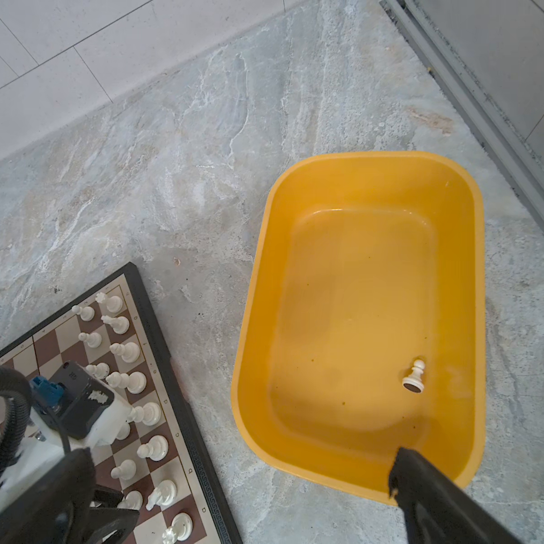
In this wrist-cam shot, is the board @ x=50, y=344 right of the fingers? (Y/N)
N

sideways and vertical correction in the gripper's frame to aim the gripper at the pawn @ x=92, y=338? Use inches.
6.4 in left, 4.3 in down

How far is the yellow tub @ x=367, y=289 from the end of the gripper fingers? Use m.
0.239 m

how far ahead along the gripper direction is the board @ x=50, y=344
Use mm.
238 mm

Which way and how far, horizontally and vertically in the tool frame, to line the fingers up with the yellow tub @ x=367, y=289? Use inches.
4.9 in right, 1.7 in down

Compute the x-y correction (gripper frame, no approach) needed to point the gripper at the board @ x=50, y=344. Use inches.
8.7 in left, 4.9 in down

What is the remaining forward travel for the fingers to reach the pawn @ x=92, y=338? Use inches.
8.8 in

